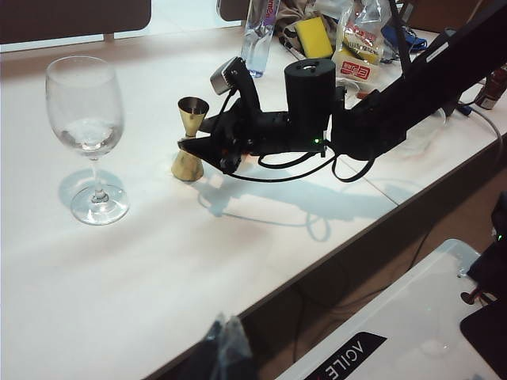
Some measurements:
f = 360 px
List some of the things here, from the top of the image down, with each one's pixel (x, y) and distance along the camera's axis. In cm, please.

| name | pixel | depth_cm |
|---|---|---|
| clear plastic bottle | [261, 21] | 76.0 |
| yellow sponge | [314, 39] | 94.4 |
| clear plastic package | [359, 51] | 87.4 |
| clear wine glass | [85, 108] | 37.0 |

